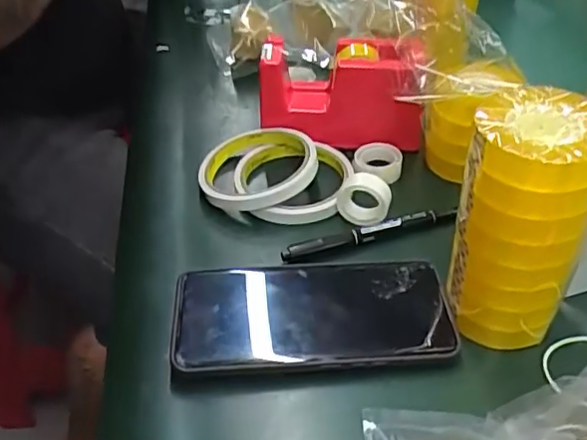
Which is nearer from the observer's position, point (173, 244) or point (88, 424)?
point (173, 244)

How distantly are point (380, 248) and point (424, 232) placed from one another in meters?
0.04

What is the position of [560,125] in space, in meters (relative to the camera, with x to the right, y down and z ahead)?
(0.122, -0.043, 0.273)

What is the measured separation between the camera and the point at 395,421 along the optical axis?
0.985 ft

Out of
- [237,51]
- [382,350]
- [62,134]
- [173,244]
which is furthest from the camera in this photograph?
[62,134]

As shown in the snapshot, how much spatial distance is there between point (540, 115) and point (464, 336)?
0.14 metres

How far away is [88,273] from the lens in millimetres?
657

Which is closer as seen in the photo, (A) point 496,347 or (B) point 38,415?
(A) point 496,347

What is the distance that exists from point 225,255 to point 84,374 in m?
0.45

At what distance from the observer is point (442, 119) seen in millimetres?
424

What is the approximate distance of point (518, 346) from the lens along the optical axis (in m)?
0.34

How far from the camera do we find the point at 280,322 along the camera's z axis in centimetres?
34.7

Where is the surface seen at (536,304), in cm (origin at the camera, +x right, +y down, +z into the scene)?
(13.1, 4.5, 32.3)

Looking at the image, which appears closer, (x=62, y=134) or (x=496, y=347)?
(x=496, y=347)

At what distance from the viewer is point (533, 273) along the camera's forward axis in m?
0.30

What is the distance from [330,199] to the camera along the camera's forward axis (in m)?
0.43

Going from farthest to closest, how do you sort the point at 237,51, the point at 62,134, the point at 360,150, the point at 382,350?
the point at 62,134, the point at 237,51, the point at 360,150, the point at 382,350

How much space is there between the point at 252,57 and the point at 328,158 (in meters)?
0.14

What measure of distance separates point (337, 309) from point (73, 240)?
0.41 meters

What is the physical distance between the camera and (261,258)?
39.2cm

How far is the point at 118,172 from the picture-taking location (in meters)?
0.75

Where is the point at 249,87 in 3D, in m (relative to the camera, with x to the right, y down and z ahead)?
(-0.040, -0.120, 0.545)

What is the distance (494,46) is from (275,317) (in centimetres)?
21.8
